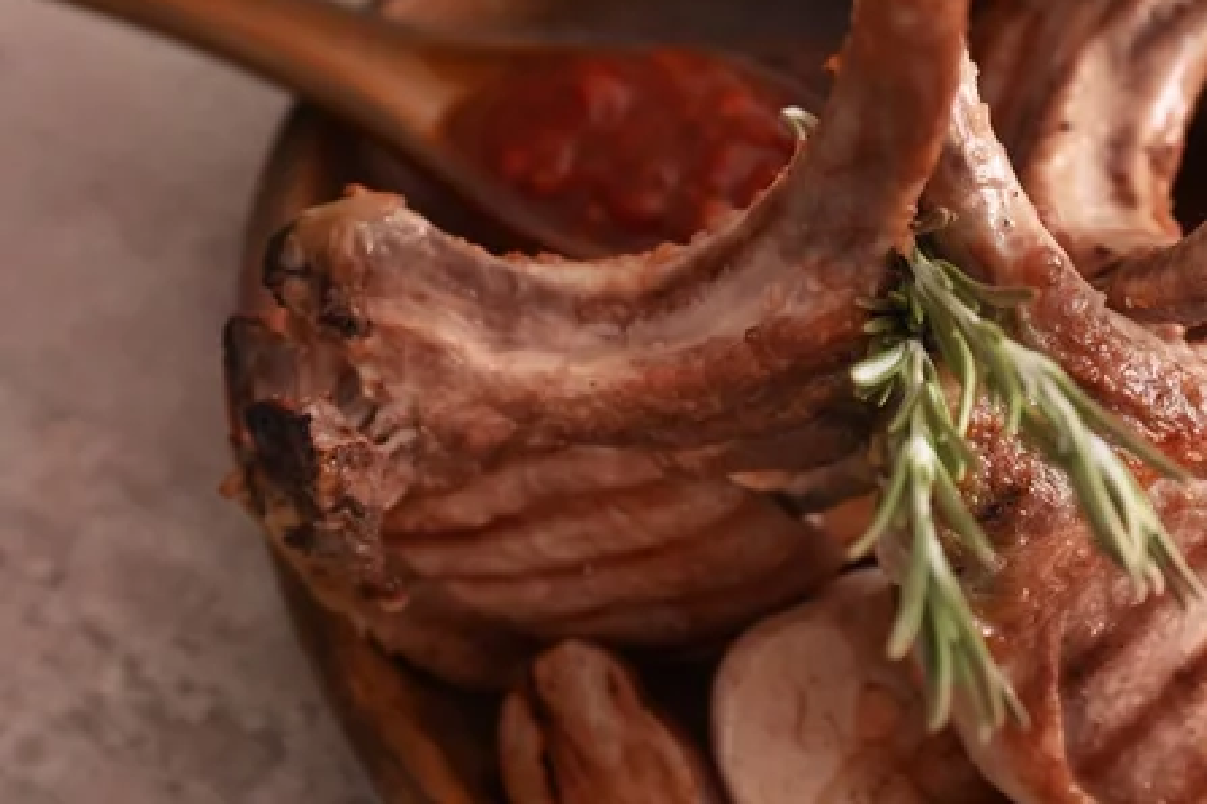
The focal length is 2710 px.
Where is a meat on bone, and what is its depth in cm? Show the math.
Location: (595, 376)
Edge pixels: (309, 576), (968, 4)
Apparent span = √((968 − 309)² + (576 − 4)²) = 873 px
Actual span ≈ 12.2 cm
Depth = focal length × actual span / apparent span = 2710 × 12.2 / 873 = 37.9 cm
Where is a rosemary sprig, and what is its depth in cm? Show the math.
Location: (941, 460)
Edge pixels: (811, 114), (1027, 719)
Apparent span = √((1027 − 811)² + (719 − 114)²) = 642 px
Actual span ≈ 8.0 cm
Depth = focal length × actual span / apparent span = 2710 × 8.0 / 642 = 33.8 cm
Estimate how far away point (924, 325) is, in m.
0.35
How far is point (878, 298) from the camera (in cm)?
35.3
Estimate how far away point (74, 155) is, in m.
0.51
